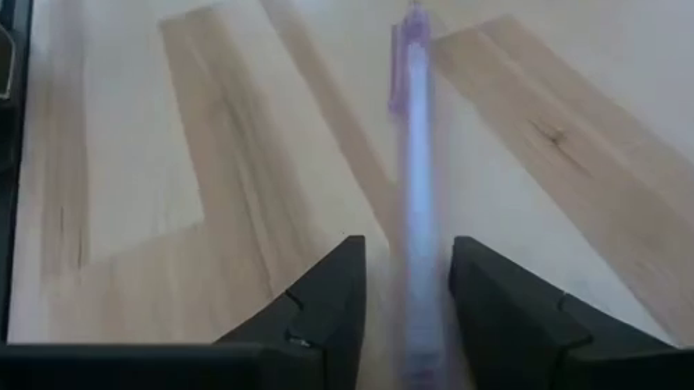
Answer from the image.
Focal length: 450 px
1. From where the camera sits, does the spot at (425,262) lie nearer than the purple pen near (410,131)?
Yes.
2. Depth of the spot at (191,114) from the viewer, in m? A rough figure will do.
0.15 meters.
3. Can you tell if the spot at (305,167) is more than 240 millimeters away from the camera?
No.
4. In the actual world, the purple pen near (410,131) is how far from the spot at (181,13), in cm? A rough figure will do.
12 centimeters.
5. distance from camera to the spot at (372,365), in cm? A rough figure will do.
10 centimeters.
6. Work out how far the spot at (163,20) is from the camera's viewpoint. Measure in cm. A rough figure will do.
19 centimeters.
